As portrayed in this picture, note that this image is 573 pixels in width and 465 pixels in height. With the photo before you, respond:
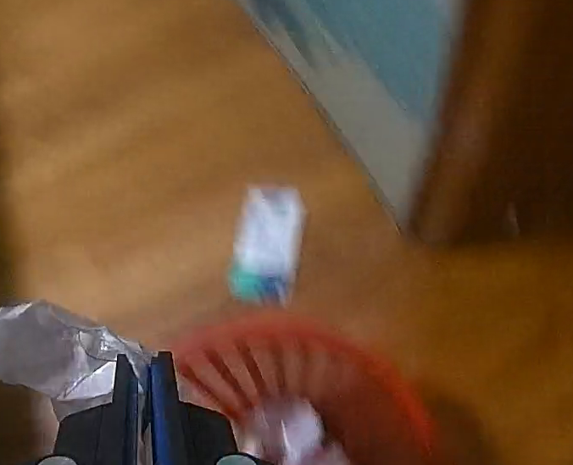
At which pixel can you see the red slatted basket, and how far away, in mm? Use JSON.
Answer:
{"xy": [317, 339], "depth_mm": 394}

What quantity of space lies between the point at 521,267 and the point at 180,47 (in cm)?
65.2

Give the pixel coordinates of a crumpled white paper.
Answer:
(37, 347)

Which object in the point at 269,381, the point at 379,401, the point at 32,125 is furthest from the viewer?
the point at 32,125

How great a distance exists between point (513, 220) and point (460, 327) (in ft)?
0.57

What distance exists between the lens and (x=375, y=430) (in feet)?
1.67

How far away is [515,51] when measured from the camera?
329 mm

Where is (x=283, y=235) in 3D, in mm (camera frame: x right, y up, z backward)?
(-4, -3, -708)

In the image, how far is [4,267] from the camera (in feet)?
2.33

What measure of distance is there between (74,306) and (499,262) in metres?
0.59

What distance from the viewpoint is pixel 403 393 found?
370mm

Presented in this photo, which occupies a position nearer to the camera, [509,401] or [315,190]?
[509,401]

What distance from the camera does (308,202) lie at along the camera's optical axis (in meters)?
0.72

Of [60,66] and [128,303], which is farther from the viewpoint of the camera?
[60,66]

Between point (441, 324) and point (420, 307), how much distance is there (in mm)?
36

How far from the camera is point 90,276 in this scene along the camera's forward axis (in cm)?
69.9

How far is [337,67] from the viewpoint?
2.050 ft

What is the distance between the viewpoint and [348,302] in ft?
2.18

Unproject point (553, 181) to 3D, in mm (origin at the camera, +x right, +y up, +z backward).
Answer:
(404, 73, -702)
